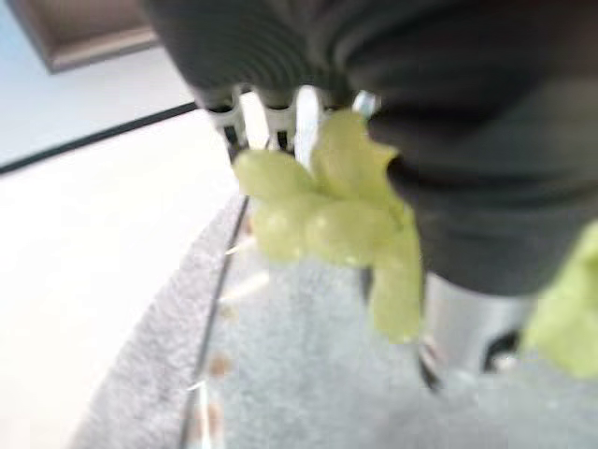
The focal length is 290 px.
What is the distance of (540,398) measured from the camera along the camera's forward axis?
0.374ft

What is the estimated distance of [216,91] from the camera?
0.319 ft

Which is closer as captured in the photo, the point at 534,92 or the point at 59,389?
the point at 534,92

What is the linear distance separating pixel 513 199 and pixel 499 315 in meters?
0.028

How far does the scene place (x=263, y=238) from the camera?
12.2 cm

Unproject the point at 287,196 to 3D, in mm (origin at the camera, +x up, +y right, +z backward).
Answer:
(17, -7, -109)

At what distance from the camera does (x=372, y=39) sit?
0.049 metres

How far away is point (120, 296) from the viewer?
0.538 metres

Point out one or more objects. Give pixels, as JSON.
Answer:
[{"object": "grapes", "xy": [320, 213]}]

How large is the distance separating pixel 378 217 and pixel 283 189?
0.121 ft

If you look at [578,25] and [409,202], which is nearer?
[578,25]

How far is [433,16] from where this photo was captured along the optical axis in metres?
0.040

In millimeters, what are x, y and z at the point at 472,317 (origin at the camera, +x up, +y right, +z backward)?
(-17, 37, -65)

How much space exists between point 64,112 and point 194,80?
45.75 inches

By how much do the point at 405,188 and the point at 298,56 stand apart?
0.152 feet

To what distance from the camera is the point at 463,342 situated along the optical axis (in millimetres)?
72

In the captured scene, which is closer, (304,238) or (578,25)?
(578,25)

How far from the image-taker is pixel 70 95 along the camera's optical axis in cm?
89.9
